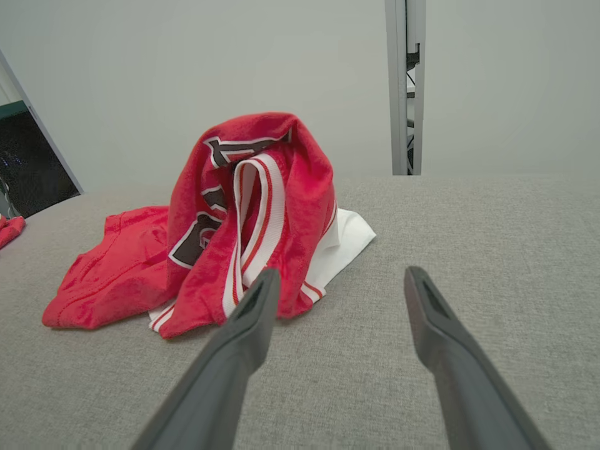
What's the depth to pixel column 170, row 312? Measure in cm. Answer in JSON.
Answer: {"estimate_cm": 23.7}
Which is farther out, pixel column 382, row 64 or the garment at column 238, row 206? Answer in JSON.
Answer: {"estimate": "pixel column 382, row 64"}
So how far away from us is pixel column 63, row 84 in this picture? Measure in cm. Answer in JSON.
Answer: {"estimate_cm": 87.0}
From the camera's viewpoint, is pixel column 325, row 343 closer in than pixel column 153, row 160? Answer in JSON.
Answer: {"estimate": true}
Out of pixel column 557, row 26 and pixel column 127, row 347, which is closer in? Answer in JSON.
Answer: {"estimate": "pixel column 127, row 347"}
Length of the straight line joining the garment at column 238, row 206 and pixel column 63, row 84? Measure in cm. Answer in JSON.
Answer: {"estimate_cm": 92.4}
